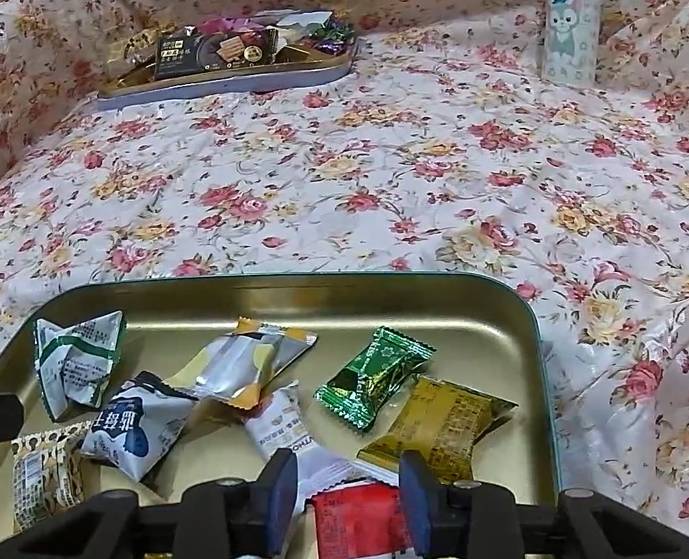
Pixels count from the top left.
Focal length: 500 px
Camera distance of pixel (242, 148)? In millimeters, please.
Approx. 439 millimeters

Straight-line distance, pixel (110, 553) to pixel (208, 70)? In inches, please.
Approx. 21.5 inches

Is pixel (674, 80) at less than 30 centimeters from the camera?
No

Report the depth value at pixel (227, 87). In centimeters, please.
Approx. 52.2 centimeters

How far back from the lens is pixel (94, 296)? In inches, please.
Approx. 12.4 inches

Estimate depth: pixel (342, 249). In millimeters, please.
Approx. 317 millimeters

